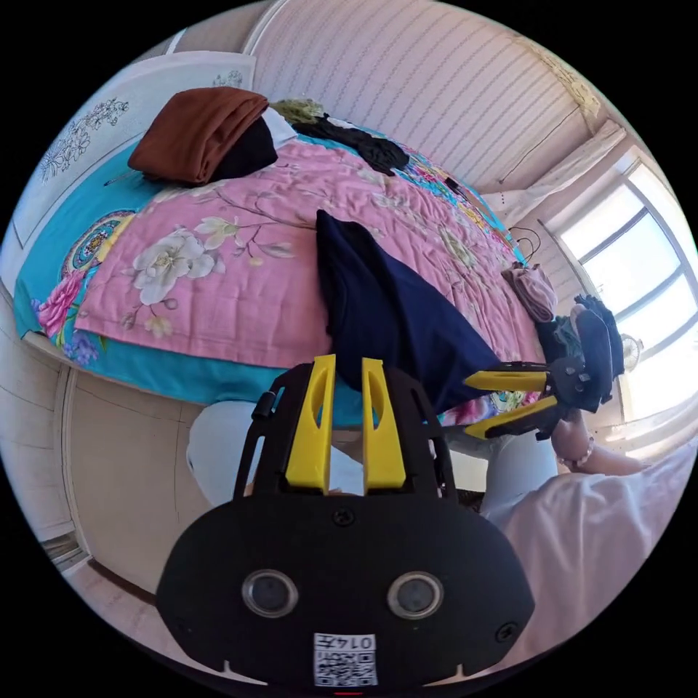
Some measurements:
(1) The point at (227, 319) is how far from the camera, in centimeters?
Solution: Roughly 21.9 cm from the viewpoint.
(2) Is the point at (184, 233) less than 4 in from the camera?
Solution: Nope
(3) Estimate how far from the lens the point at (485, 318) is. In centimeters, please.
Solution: 45.2 cm from the camera.
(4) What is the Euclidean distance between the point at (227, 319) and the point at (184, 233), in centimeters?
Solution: Around 16.7 cm.
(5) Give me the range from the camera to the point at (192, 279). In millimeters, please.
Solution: 203 mm, roughly.
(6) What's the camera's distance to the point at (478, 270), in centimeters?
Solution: Looks like 55.3 cm.
